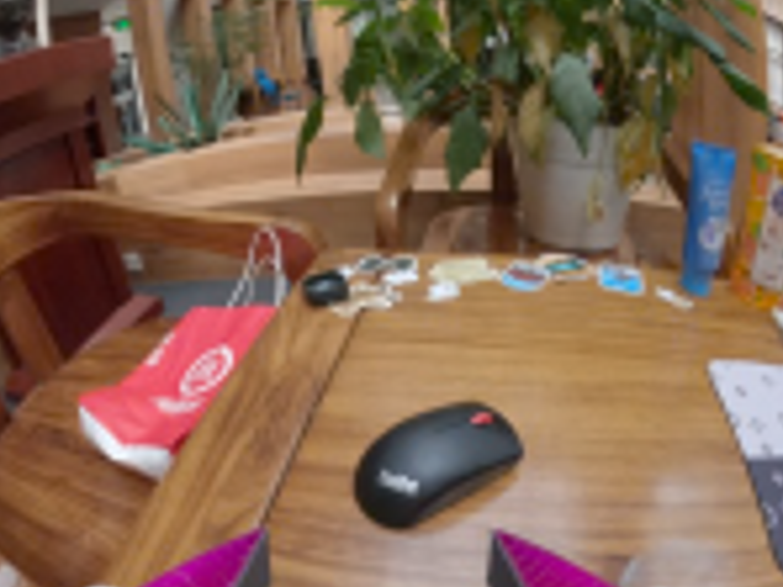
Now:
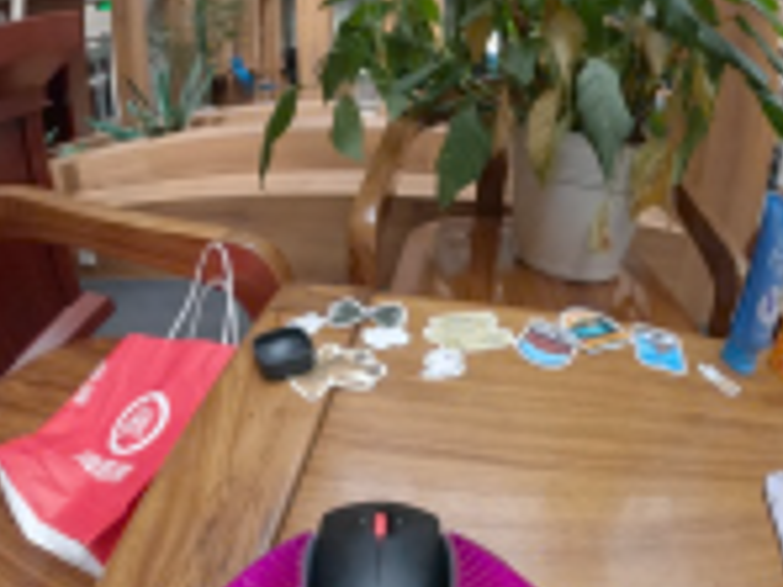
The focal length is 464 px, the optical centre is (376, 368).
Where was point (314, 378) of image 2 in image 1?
[348, 303]
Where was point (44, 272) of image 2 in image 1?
[99, 276]
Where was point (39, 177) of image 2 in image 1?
[90, 186]
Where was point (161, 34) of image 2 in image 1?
[182, 50]
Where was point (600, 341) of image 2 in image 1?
[570, 274]
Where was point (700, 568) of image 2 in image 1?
[642, 414]
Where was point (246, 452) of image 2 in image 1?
[300, 348]
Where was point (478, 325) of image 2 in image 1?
[472, 266]
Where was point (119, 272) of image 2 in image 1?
[165, 277]
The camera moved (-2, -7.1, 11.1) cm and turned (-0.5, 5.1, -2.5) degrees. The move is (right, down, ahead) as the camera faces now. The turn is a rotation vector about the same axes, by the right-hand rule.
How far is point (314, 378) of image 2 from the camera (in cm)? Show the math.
In image 1: (348, 303)
Lens distortion: small
Without the rotation = (348, 303) rotated by (0.5, -5.1, 2.5) degrees = (309, 296)
Parallax in y = 296 - 378 = -82 px
Pixels from centre = 296 - 368 = -72 px
Depth = (focal length × move down - pixels from centre × move ahead) / parallax = (464 × (-7.1) - (-72) × 11.1) / (-82) = (-3294.4 - (-799.2)) / (-82) = -2495.2 / (-82) = 30.4 cm
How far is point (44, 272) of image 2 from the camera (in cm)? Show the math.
In image 1: (99, 276)
Lens distortion: too large to triangulate
Depth by eye ≈ 115.9 cm
